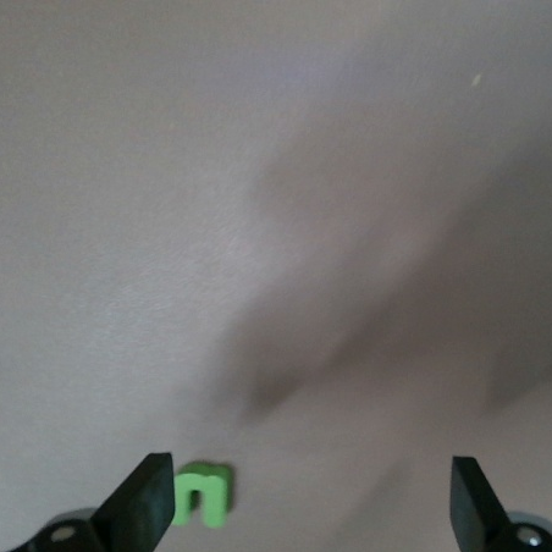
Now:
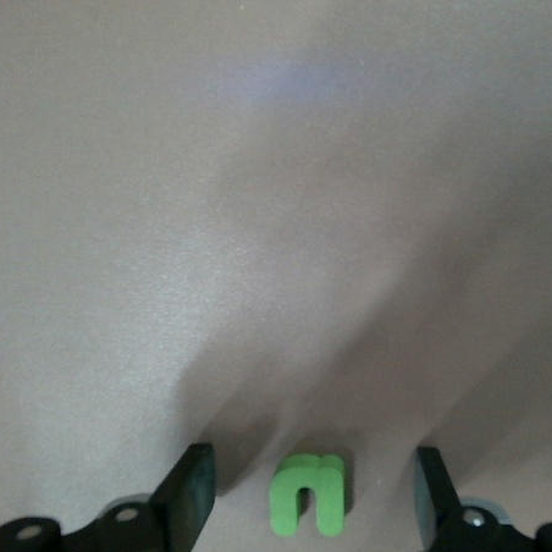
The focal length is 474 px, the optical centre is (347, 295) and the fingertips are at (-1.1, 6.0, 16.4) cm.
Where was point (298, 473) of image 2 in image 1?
[191, 478]
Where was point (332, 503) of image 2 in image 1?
[216, 503]
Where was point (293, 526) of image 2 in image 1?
[184, 519]
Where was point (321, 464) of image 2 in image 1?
[210, 473]
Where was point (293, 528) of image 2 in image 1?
[184, 520]
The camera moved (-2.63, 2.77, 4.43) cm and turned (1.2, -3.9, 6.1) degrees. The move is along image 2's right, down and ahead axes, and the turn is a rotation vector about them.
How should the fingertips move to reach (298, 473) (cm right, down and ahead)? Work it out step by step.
In image 1: (191, 478)
Lens distortion: small
Without the rotation = (191, 478) rotated by (-1.2, 3.9, -6.1) degrees = (245, 500)
Shift in x = 245 − 298 = -53 px
Pixels from centre = 245 − 347 = -102 px
Depth = (focal length × move right − pixels from centre × move ahead) ÷ shift = (474 × (-2.63) − (-102) × 4.43) ÷ (-53) = (-1246.62 − (-451.86)) ÷ (-53) = -794.76 ÷ (-53) = 15.0 cm
Right of the camera = (x − centre x) × depth ÷ focal length = (298 − 347) × 15.0 ÷ 474 = -1.6 cm
Down from the camera = (y − centre y) × depth ÷ focal length = (473 − 295) × 15.0 ÷ 474 = 5.6 cm
From the fingertips = (right, down, depth) − fingertips = (-1.6, 5.6, 15.0) − (-1.1, 6.0, 16.4) = (-0.5, -0.4, -1.4) cm
Between the fingers? yes
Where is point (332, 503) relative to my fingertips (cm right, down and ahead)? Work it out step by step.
In image 1: (216, 503)
Lens distortion: small
Without the rotation = (216, 503) rotated by (-1.2, 3.9, -6.1) degrees = (272, 523)
Shift in x = 272 − 332 = -60 px
Pixels from centre = 272 − 347 = -75 px
Depth = (focal length × move right − pixels from centre × move ahead) ÷ shift = (474 × (-2.63) − (-75) × 4.43) ÷ (-60) = (-1246.62 − (-332.25)) ÷ (-60) = -914.37 ÷ (-60) = 15.2 cm
Right of the camera = (x − centre x) × depth ÷ focal length = (332 − 347) × 15.2 ÷ 474 = -0.5 cm
Down from the camera = (y − centre y) × depth ÷ focal length = (503 − 295) × 15.2 ÷ 474 = 6.7 cm
From the fingertips = (right, down, depth) − fingertips = (-0.5, 6.7, 15.2) − (-1.1, 6.0, 16.4) = (0.6, 0.7, -1.2) cm
Between the fingers? yes
